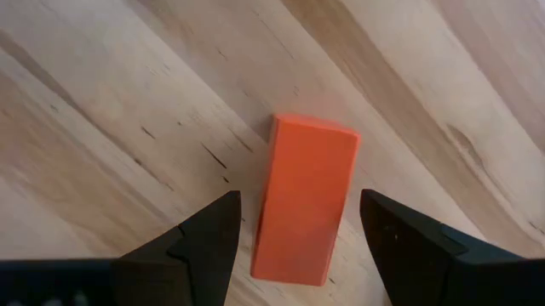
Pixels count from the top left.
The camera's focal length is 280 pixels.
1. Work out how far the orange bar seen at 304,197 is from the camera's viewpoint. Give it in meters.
The orange bar seen at 304,197 sits about 0.094 m away.
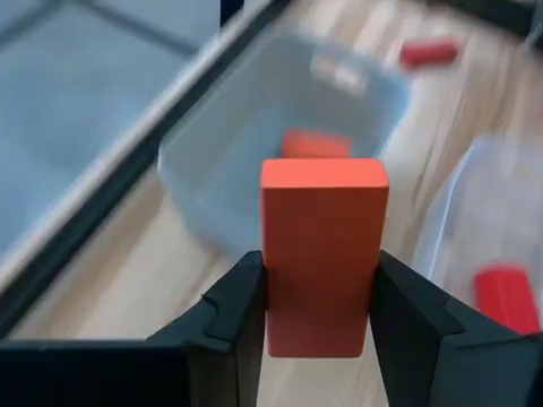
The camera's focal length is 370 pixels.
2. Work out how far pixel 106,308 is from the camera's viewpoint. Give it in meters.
Pixel 106,308 sits about 0.272 m away.
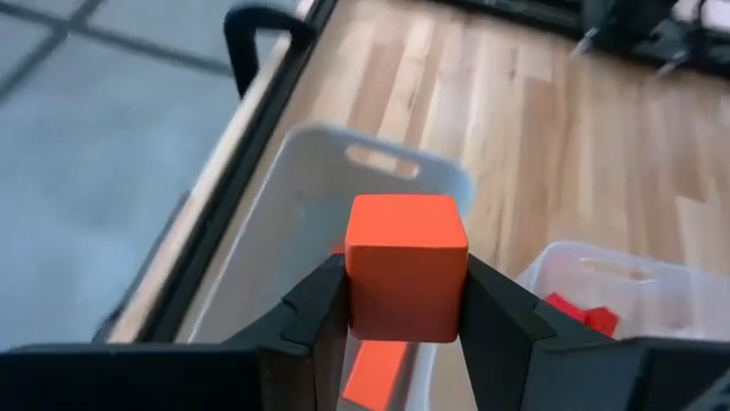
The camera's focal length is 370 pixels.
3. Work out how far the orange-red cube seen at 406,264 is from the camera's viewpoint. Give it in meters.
The orange-red cube seen at 406,264 sits about 0.086 m away.
